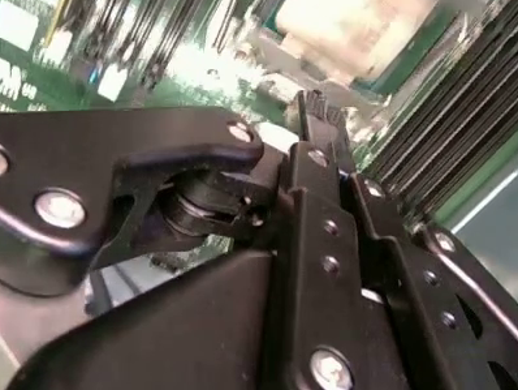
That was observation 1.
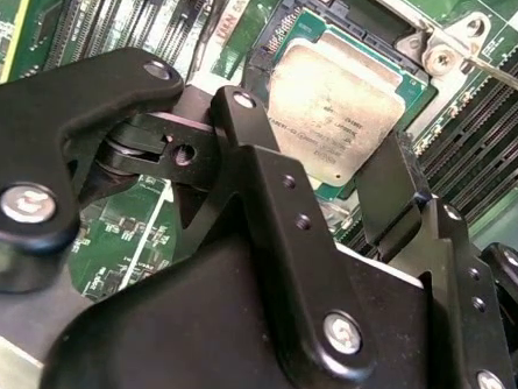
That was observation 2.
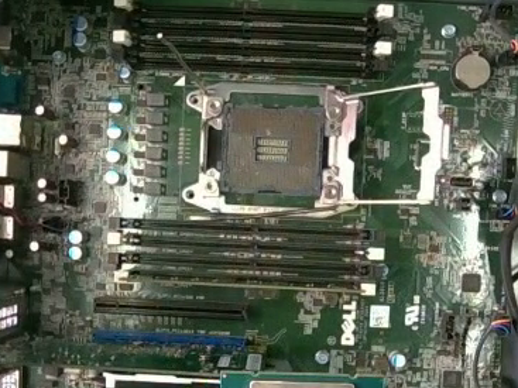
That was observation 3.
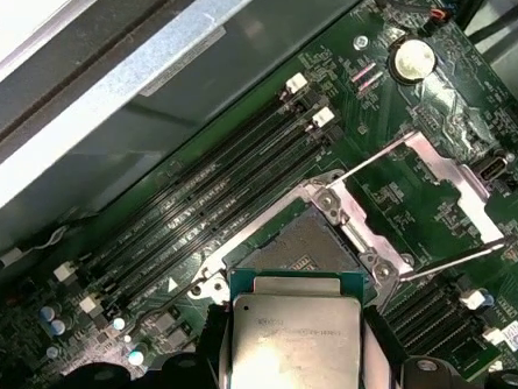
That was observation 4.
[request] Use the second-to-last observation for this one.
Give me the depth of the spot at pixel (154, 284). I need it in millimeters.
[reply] 332mm
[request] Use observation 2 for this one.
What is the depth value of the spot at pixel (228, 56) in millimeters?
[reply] 141mm
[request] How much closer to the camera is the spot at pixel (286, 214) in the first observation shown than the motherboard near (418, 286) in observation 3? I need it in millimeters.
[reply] 222mm
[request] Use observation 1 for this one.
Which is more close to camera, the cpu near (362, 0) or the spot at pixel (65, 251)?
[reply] the spot at pixel (65, 251)
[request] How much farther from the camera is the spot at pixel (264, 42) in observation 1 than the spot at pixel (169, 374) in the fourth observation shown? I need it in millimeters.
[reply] 75mm
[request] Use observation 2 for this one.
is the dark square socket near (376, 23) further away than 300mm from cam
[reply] nope
